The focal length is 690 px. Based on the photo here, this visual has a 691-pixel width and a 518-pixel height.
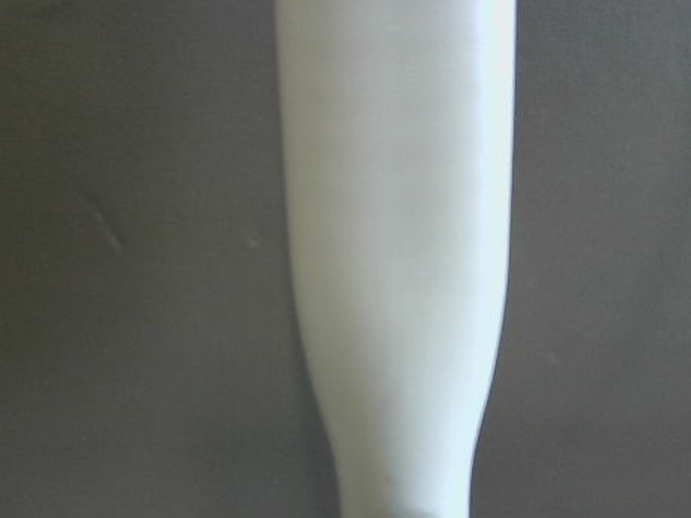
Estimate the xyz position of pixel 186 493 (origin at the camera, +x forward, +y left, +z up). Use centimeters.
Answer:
(25.8, 5.9, -8.7)

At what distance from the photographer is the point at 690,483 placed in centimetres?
26.0

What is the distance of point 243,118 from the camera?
0.21 meters

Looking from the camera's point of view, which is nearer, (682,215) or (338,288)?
(338,288)

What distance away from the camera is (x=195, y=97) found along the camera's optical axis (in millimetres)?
211

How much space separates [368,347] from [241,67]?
0.13 metres

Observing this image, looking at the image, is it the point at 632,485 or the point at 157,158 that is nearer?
the point at 157,158

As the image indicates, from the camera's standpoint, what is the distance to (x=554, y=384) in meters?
0.24

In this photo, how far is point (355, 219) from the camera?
4.20 inches

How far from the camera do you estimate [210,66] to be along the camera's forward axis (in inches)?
8.18

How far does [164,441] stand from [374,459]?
15.8cm

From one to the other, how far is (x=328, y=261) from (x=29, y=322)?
16.4 centimetres

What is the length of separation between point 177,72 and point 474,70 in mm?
127

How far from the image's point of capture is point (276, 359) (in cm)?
24.0

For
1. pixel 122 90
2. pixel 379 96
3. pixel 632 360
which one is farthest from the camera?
pixel 632 360

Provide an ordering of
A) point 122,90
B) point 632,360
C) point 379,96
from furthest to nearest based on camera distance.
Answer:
point 632,360 > point 122,90 > point 379,96

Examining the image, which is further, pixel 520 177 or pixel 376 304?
pixel 520 177

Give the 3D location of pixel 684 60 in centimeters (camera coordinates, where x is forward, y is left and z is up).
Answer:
(21.0, -10.3, 6.1)

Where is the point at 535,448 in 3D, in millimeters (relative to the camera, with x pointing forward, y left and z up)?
(254, -69, -69)

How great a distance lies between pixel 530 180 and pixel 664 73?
0.05m

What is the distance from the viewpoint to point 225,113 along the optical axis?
8.36 inches

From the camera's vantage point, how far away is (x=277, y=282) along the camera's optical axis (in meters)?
0.23

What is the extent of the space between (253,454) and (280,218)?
0.09m
